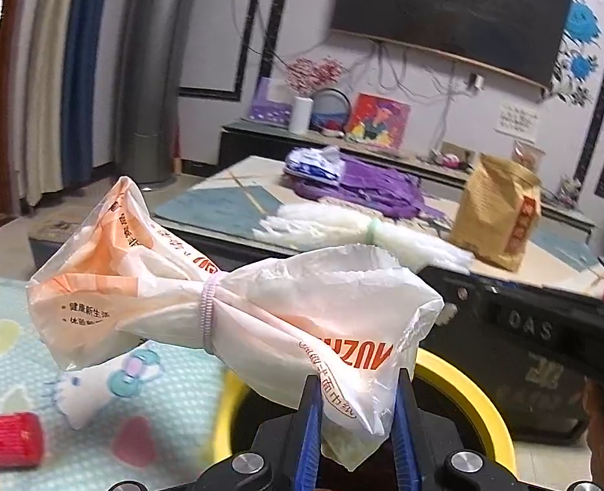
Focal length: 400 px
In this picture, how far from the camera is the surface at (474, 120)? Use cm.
201 cm
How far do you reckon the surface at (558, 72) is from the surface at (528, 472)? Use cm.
204 cm
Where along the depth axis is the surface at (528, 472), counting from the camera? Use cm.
79 cm
